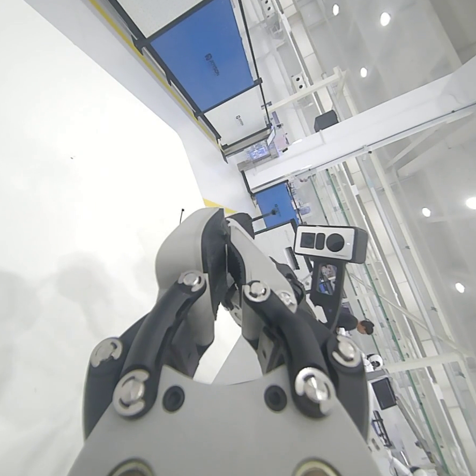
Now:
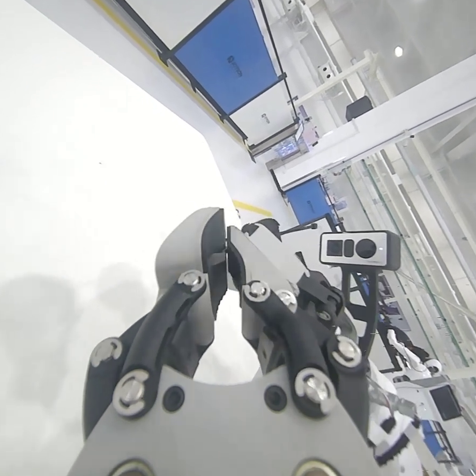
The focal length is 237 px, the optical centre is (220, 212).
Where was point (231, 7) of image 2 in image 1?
[212, 5]
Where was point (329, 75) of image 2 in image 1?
[302, 86]
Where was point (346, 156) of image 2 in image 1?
[312, 164]
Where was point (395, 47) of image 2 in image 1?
[361, 68]
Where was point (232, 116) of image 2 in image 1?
[206, 114]
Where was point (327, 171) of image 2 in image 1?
[295, 177]
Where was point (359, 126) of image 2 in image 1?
[325, 138]
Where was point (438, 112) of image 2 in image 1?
[392, 131]
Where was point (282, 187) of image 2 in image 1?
[252, 189]
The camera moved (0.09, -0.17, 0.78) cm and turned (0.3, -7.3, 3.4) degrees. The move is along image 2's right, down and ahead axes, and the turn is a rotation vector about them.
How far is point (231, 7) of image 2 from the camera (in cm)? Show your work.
Same point in image 1: (212, 5)
Lens distortion: small
Without the rotation = (212, 5) rotated by (-0.3, 7.3, -3.4) degrees = (230, 7)
Parallax in x = 230 - 231 = -1 px, too small to triangulate
Estimated depth ≈ 145.7 cm
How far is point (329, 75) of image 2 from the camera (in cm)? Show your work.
Same point in image 1: (302, 86)
Lens distortion: small
Without the rotation = (302, 86) rotated by (-0.3, 7.3, -3.4) degrees = (329, 75)
Parallax in x = 329 - 329 = 0 px, too small to triangulate
Estimated depth ≈ 380.8 cm
